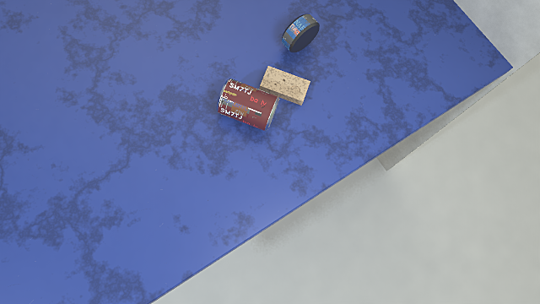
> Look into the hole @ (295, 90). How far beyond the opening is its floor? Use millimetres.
4
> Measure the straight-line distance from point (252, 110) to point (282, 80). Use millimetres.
126
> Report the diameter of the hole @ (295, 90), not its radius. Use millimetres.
22
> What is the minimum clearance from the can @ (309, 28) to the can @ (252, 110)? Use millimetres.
123
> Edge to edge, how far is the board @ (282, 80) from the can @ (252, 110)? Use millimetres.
26
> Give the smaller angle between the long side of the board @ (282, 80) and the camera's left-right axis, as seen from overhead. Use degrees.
19
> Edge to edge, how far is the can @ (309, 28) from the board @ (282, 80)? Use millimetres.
49
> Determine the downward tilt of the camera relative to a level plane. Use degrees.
69
